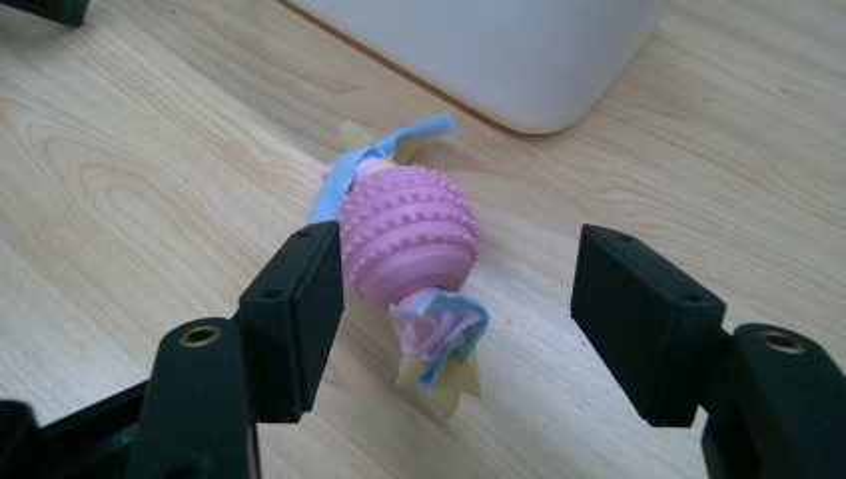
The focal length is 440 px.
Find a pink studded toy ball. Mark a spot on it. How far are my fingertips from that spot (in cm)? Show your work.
Where the fingertips would meet: at (456, 264), depth ≈ 11.2 cm
Pink studded toy ball: at (410, 244), depth ≈ 14.5 cm
Ahead = object depth − fingertip depth = 14.5 − 11.2 = 3.3 cm
Right of the fingertips ≈ -1.3 cm
Down from the fingertips ≈ -0.5 cm
Straight-line distance = √(ahead² + right² + down²) = √(3.3² + (-1.3)² + (-0.5)²) = 3.6 cm
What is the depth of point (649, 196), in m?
0.22
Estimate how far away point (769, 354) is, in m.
0.06
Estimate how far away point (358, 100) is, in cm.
24.4
